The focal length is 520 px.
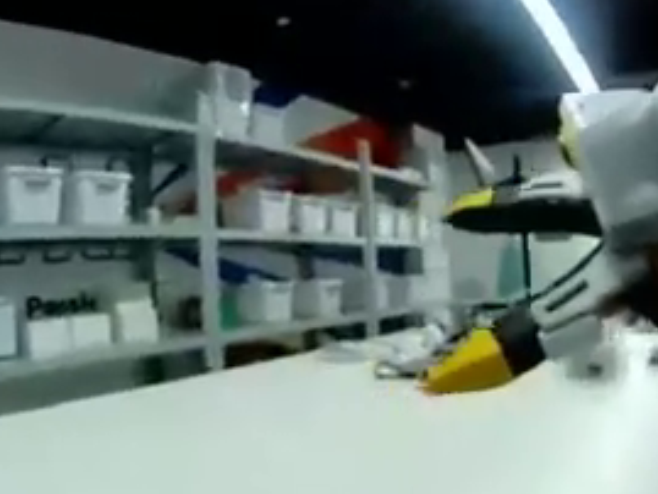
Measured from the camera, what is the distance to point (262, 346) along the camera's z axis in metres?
3.549

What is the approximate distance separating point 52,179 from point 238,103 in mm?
1297

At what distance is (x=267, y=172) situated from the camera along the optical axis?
12.309 feet

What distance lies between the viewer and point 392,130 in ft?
17.340

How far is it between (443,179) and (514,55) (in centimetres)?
182.4

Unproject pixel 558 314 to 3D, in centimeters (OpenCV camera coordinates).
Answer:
(10.7, 2.8, 22.3)

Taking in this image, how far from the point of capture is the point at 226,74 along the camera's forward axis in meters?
2.889

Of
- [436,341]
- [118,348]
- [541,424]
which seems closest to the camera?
[541,424]

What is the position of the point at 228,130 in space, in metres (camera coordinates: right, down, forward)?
(-0.562, -0.673, 2.880)

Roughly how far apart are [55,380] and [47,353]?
15.50 inches

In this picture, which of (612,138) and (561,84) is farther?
(561,84)

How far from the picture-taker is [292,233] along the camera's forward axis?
3.253 m

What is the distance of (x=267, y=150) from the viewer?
312.9 centimetres

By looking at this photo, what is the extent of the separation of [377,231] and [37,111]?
8.953 feet

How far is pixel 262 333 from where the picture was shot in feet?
9.914

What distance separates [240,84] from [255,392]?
2356 millimetres

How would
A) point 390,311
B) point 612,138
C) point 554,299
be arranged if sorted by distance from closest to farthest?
point 612,138 < point 554,299 < point 390,311

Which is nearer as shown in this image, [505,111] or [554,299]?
[554,299]

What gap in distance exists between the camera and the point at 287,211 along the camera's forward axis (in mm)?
3263

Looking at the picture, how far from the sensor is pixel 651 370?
1.022 metres

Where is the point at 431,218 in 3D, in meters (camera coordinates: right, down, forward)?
(1.056, -0.304, 5.294)

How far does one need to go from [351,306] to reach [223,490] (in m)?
3.523

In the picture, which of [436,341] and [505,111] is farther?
[505,111]
